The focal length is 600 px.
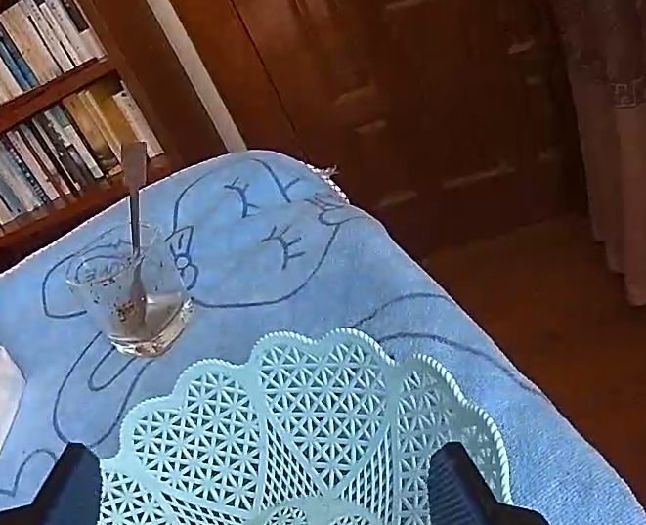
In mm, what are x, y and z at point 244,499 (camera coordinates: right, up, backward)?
(-37, -115, -275)

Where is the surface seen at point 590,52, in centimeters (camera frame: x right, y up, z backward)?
(47.3, 36.9, -93.6)

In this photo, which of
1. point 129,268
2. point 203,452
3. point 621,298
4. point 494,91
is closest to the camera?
point 203,452

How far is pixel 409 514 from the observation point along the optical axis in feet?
0.760

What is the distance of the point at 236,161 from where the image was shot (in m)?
0.560

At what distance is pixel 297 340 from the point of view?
0.267 metres

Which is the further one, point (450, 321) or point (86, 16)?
point (86, 16)

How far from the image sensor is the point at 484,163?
142.4 cm

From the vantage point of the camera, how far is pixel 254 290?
0.413 metres

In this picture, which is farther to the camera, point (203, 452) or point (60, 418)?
point (60, 418)

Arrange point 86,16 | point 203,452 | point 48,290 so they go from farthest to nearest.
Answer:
point 86,16
point 48,290
point 203,452

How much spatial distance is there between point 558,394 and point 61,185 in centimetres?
120.6

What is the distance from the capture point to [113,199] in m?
1.305

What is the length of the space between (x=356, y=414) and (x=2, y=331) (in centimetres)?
40.4

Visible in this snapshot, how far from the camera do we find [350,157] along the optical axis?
1458 mm

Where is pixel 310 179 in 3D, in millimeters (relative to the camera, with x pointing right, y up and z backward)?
(-11, 73, -529)

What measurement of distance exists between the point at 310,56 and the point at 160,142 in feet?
1.280

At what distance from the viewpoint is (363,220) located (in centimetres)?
40.3

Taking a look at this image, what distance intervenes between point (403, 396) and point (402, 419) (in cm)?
1.1

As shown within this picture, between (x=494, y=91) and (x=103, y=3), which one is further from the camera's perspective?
(x=494, y=91)

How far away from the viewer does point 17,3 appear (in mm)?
1085

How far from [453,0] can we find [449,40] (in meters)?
0.094

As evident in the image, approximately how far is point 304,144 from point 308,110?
0.088 metres
